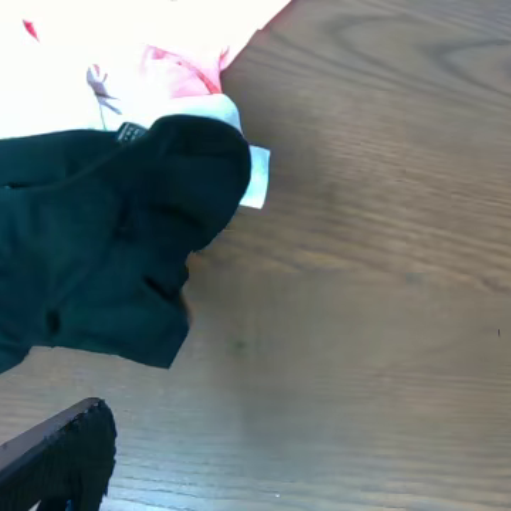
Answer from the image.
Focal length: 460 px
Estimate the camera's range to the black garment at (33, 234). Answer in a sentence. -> From the lens, the black garment is about 29.4 centimetres away.
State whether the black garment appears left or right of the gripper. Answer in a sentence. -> In this image, the black garment sits on the gripper's left.
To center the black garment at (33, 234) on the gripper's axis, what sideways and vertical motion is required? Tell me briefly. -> It's 18.3 centimetres to the left and 4.5 centimetres down.
